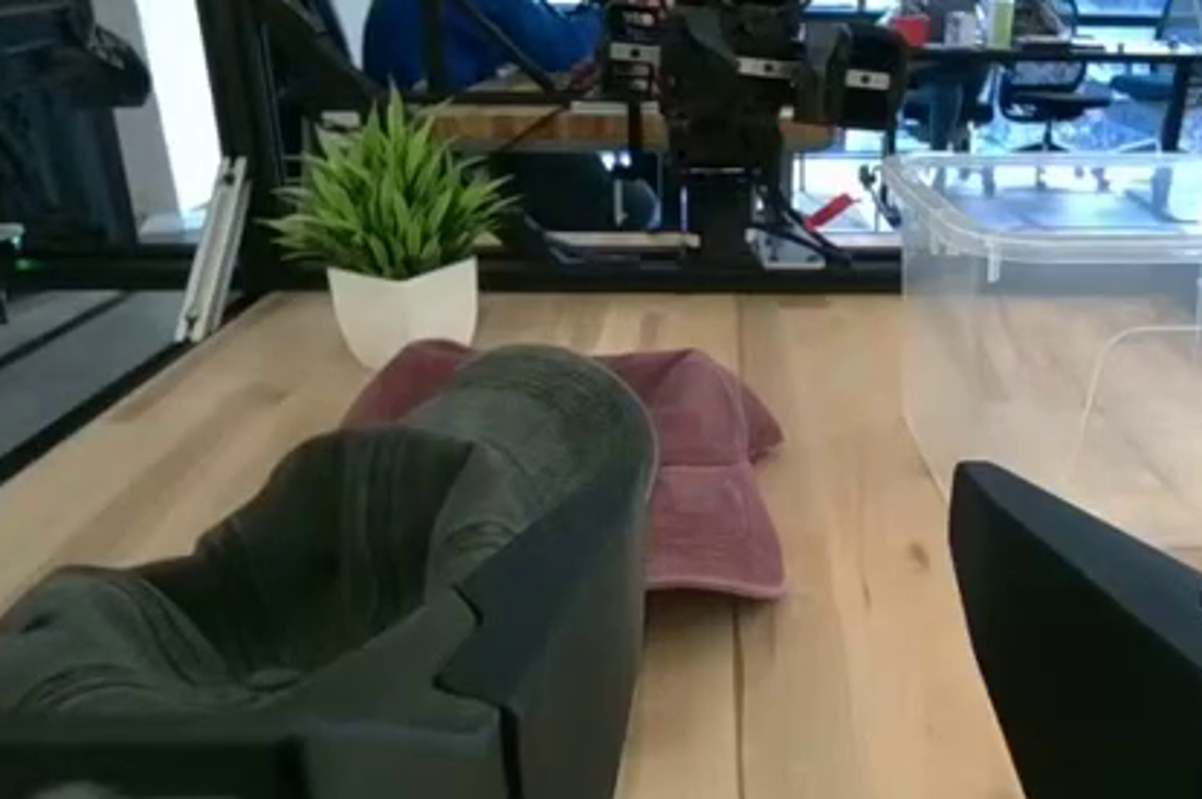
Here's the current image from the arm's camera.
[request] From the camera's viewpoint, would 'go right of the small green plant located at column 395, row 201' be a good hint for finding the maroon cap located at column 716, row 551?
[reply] yes
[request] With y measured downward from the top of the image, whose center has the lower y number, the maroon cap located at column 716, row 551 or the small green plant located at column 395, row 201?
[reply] the small green plant
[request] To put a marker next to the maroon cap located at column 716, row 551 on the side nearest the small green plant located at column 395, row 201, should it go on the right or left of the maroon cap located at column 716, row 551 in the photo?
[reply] left
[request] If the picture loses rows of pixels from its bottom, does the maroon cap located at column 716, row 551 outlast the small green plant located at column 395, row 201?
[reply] no
